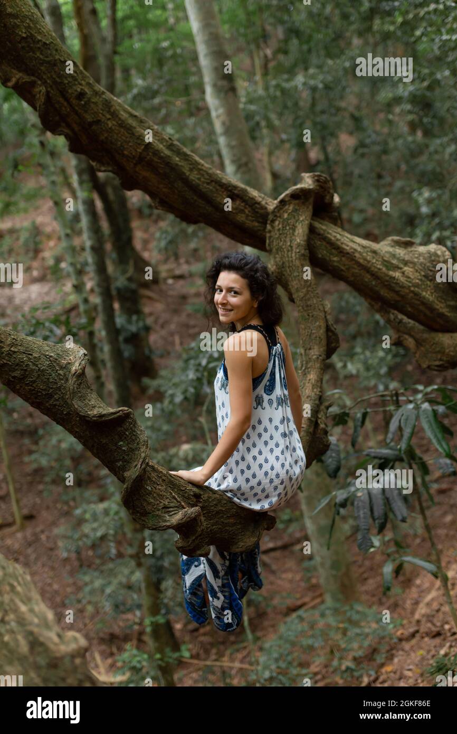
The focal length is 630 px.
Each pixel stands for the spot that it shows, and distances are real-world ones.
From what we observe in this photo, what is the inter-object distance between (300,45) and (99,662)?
308 inches

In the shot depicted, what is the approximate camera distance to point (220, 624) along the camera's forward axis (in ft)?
8.47

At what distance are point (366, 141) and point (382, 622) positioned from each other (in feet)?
20.4

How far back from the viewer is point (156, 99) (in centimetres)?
815

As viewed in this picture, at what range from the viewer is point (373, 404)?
9.02 meters

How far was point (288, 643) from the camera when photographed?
531 cm

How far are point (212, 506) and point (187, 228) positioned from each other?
6755mm

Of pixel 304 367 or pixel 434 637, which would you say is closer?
pixel 304 367

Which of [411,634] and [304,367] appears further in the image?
[411,634]

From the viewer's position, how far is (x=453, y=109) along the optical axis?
20.3 ft

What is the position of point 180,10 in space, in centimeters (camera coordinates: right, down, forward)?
(-81, -596, 1055)

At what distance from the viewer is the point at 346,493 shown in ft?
11.1

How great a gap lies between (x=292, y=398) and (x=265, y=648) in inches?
135

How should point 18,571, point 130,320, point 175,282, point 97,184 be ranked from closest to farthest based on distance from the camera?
point 18,571 < point 97,184 < point 130,320 < point 175,282

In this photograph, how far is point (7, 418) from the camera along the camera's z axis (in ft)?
31.9

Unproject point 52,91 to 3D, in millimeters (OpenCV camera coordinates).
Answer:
(-820, -1282, 2936)

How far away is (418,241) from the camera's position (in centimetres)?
686

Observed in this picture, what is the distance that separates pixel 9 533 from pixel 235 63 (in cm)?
794

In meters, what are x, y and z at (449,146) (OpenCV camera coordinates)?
(2.39, -2.38, 6.81)

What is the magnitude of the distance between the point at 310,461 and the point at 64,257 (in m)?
9.85

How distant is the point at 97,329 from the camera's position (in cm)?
873
